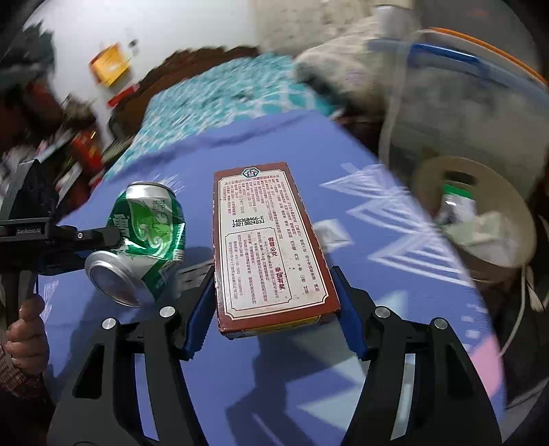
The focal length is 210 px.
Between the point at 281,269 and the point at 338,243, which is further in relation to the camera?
the point at 338,243

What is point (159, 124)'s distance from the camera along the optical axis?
0.956 metres

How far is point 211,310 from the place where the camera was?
0.096m

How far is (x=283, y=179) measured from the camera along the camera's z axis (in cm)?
13.9

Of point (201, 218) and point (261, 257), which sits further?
point (201, 218)

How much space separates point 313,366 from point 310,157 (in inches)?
10.80

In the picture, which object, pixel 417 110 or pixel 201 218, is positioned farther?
pixel 417 110

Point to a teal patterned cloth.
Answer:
[213,99]

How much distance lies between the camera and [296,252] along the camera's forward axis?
10.7cm

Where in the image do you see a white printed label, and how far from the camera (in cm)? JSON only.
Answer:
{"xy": [270, 240], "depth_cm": 10.9}

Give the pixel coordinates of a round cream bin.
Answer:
(514, 219)

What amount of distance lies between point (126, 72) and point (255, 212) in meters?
2.461

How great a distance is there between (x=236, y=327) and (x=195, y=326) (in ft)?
0.061

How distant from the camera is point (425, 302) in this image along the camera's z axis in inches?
4.65

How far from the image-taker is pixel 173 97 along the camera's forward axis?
4.923 ft

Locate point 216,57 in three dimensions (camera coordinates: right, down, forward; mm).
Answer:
(-601, -1698, 1643)

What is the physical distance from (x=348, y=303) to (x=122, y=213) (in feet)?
0.643

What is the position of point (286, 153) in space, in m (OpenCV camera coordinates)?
(0.019, -0.110, 0.333)

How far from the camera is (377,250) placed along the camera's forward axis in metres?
0.165

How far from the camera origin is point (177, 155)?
491mm
